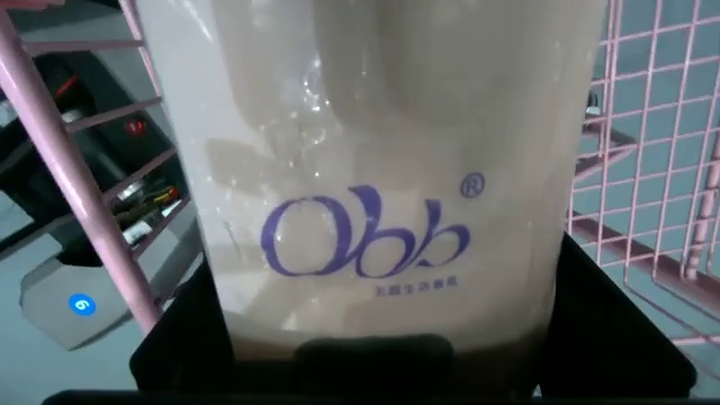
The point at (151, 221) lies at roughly 718 mm from the camera.
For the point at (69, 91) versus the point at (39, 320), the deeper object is the point at (39, 320).
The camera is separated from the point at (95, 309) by 700 mm.
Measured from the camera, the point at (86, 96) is 572 mm away.
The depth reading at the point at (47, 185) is 600 mm.
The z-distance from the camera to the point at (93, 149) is 620 mm.
